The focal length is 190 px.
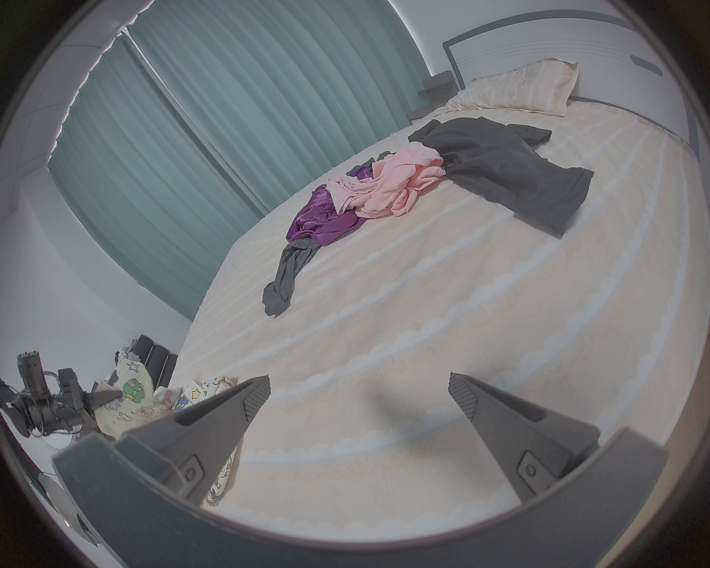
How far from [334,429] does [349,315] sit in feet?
0.433

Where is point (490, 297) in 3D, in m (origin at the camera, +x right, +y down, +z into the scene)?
(0.131, 0.012, 0.162)

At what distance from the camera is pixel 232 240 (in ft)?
4.877

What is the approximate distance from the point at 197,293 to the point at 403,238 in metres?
2.231

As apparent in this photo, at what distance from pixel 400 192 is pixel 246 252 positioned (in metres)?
0.757

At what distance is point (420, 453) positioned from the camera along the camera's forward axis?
0.366 ft

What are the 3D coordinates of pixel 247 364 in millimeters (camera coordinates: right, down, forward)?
(-182, 136, 286)

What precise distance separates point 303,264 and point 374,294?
20.8 centimetres

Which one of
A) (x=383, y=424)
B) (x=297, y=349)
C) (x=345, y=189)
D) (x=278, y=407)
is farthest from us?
(x=345, y=189)

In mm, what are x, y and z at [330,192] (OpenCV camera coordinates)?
(-61, -229, 451)

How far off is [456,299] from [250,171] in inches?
61.89

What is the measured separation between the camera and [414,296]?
21.1 centimetres

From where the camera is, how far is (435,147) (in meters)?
0.322

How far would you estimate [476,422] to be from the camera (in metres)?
0.064

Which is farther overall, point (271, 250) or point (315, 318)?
point (271, 250)

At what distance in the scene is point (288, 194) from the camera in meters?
1.368

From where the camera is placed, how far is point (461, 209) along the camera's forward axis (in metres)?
0.258

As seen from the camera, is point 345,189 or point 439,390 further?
point 345,189

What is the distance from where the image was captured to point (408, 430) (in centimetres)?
12.8

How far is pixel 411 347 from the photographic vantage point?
175 millimetres

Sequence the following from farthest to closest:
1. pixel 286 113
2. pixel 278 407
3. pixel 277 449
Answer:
pixel 286 113 > pixel 278 407 > pixel 277 449

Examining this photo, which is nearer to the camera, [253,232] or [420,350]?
[420,350]

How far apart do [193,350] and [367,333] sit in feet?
1.977
